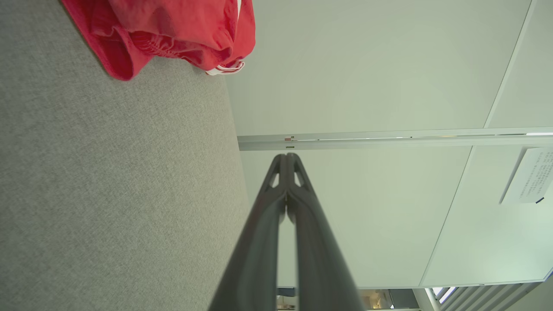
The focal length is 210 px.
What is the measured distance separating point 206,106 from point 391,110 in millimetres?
686

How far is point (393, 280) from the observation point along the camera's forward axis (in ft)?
3.999

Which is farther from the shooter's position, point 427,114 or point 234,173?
point 427,114

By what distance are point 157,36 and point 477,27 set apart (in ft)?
2.832

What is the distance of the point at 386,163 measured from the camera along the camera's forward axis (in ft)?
2.868

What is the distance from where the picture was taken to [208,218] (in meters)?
0.326

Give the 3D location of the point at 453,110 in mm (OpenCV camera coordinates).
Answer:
(635, -136, 739)

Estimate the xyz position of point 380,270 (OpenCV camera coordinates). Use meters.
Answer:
(0.593, 0.694, 1.184)

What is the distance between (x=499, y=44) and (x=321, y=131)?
0.611 metres

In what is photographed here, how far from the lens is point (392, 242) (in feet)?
3.517

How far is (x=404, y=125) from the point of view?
2.583 ft

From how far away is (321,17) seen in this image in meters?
0.628

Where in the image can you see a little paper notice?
(529,175)

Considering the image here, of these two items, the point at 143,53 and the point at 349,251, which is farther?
the point at 349,251

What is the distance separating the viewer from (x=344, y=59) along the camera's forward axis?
27.01 inches

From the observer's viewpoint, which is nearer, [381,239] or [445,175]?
[445,175]

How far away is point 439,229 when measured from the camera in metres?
1.006

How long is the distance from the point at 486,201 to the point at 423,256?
426 mm
